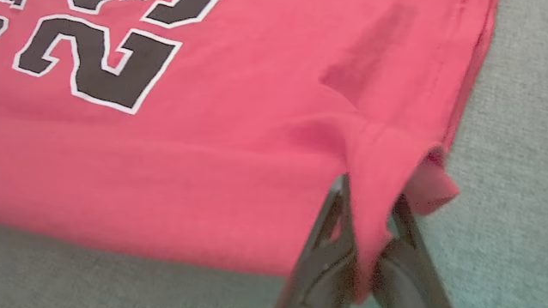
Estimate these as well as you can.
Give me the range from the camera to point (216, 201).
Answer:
It's 0.16 m away.
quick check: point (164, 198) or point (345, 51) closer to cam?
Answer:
Point (164, 198) sits closer.
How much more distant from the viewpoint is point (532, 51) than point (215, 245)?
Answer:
I'd say 0.04 m.
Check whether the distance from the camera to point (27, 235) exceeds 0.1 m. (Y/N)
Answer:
Y
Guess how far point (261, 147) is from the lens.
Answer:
That's 0.17 m.
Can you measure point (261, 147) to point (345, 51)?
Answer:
approx 0.06 m
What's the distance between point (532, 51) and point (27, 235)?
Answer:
My estimate is 0.23 m.
